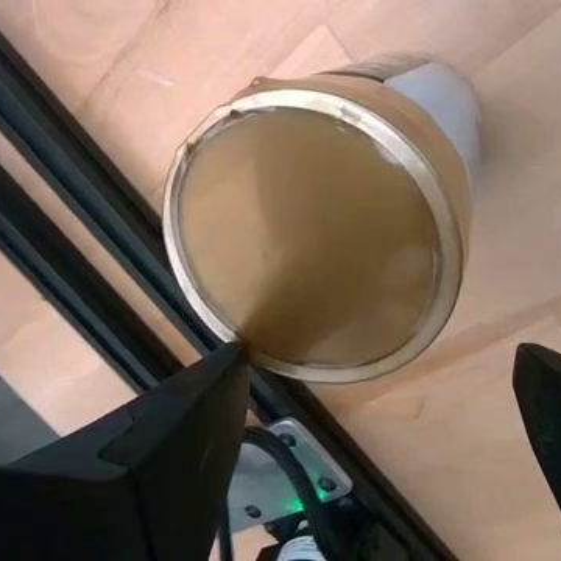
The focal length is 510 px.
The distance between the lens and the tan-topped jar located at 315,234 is 9.1 cm.
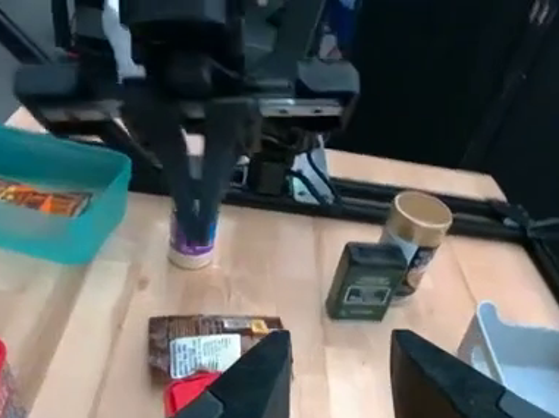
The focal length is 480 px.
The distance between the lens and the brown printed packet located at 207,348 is 41.0 cm.
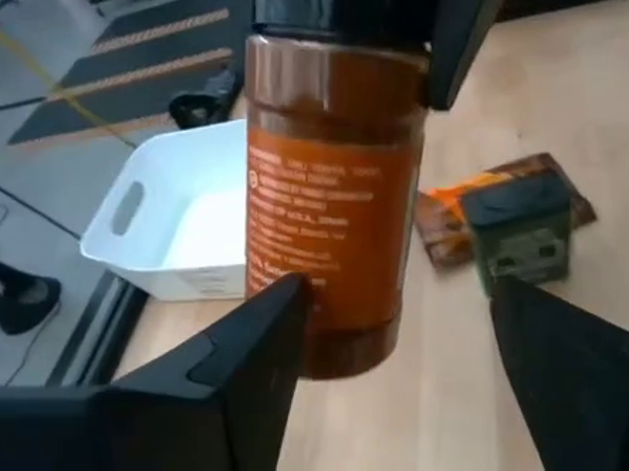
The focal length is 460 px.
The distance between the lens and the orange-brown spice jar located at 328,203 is 10.0 cm.
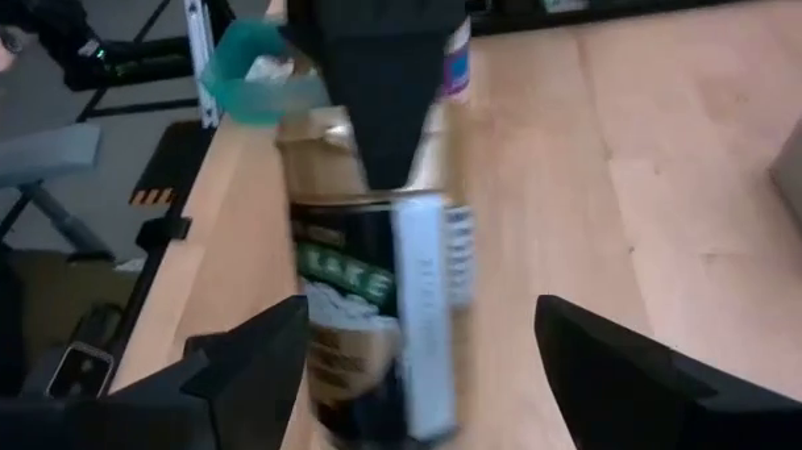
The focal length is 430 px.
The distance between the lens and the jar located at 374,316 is 11.9 cm.
